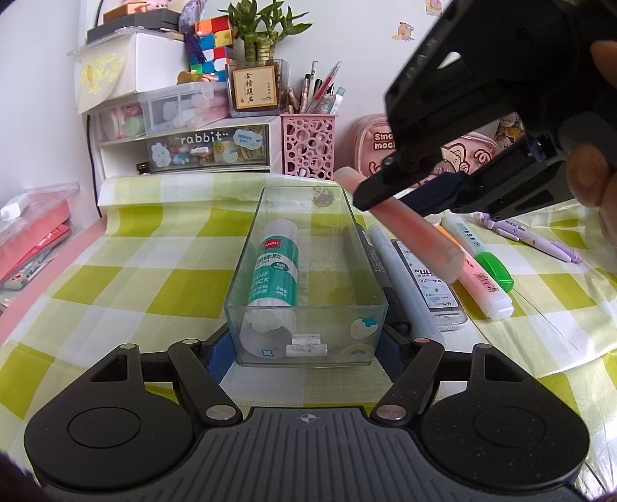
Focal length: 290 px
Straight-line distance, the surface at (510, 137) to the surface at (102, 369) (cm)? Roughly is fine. 52 cm
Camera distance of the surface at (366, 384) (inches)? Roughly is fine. 5 in
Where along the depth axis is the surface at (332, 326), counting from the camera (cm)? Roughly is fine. 12 cm
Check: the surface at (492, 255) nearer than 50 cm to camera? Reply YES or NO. YES
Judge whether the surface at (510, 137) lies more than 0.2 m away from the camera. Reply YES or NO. YES
